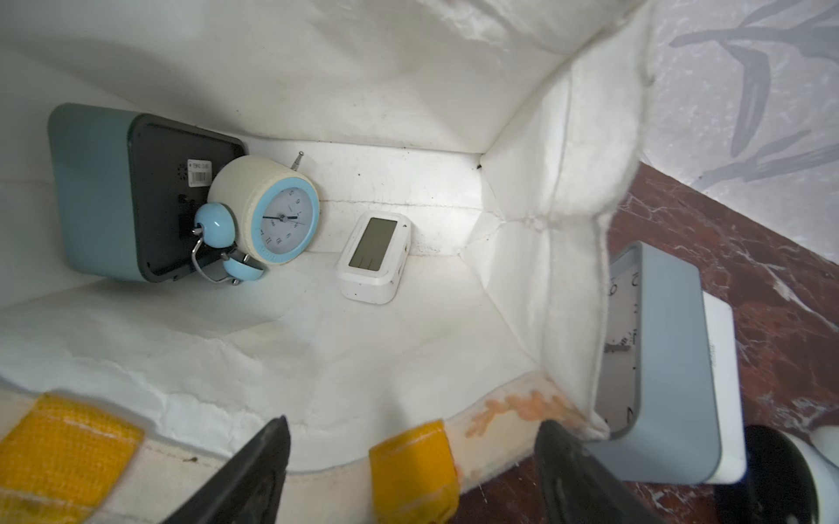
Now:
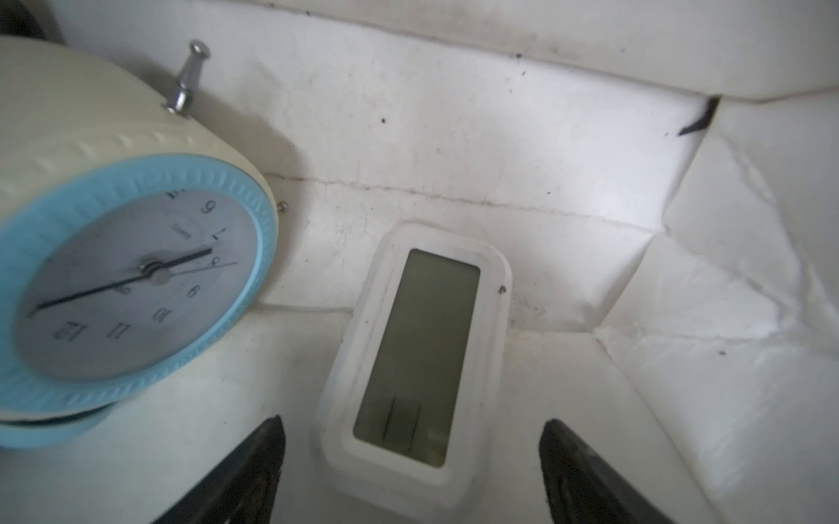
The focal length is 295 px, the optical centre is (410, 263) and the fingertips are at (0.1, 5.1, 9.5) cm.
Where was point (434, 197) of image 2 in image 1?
[383, 203]
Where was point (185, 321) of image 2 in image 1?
[290, 242]
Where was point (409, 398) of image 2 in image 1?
[368, 256]
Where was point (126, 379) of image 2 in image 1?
[279, 255]
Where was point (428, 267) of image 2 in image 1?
[377, 222]
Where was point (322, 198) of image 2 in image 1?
[335, 207]
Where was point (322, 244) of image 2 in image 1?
[335, 228]
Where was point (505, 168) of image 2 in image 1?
[411, 189]
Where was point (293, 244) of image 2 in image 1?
[323, 227]
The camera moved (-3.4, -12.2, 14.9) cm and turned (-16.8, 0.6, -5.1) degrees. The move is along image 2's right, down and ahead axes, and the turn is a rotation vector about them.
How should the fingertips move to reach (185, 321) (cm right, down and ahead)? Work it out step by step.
In image 1: (290, 242)
Lens distortion: small
Without the rotation = (290, 242) rotated by (16.8, -0.6, 5.1) degrees = (284, 138)
Parallax in y = 138 - 321 = -183 px
Pixels from centre = 138 - 263 = -125 px
Depth = (focal length × move down - pixels from centre × move ahead) / parallax = (295 × (-12.2) - (-125) × 14.9) / (-183) = (-3599 - (-1862.5)) / (-183) = -1736.5 / (-183) = 9.5 cm
Right of the camera ≈ -7.2 cm
Down from the camera ≈ 1.7 cm
From the fingertips = (right, down, depth) - fingertips = (-7.2, 1.7, 9.5) - (0.1, 5.1, 9.5) = (-7.3, -3.4, 0.0) cm
Between the fingers? no
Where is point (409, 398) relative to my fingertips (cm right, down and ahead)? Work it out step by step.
In image 1: (368, 256)
Lens distortion: small
Without the rotation = (368, 256) rotated by (16.8, -0.6, 5.1) degrees = (367, 162)
Parallax in y = 162 - 398 = -236 px
Pixels from centre = 162 - 263 = -101 px
Depth = (focal length × move down - pixels from centre × move ahead) / parallax = (295 × (-12.2) - (-101) × 14.9) / (-236) = (-3599 - (-1504.9)) / (-236) = -2094.1 / (-236) = 8.9 cm
Right of the camera ≈ 0.0 cm
Down from the camera ≈ 3.8 cm
From the fingertips = (right, down, depth) - fingertips = (0.0, 3.8, 8.9) - (0.1, 5.1, 9.5) = (-0.1, -1.3, -0.6) cm
Between the fingers? maybe
